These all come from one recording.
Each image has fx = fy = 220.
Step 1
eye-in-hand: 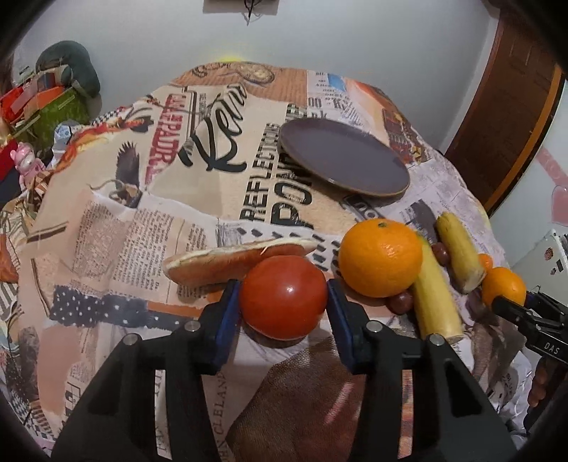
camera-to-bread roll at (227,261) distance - 124 mm
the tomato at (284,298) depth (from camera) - 96 mm
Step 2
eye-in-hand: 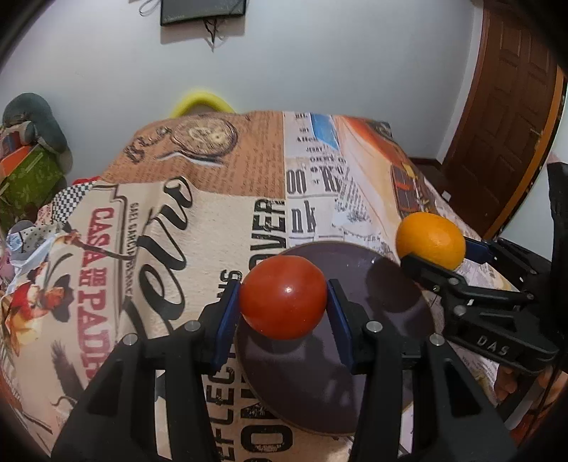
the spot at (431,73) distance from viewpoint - 1046 mm
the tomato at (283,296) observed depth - 96 mm
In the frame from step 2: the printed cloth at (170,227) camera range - 226 mm
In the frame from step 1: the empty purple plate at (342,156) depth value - 288 mm
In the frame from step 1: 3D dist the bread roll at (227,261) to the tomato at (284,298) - 45 mm
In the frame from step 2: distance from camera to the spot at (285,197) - 312 mm
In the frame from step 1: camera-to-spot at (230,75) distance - 393 mm
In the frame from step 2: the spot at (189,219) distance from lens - 252 mm
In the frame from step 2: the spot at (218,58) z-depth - 796 mm
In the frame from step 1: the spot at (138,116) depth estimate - 247 mm
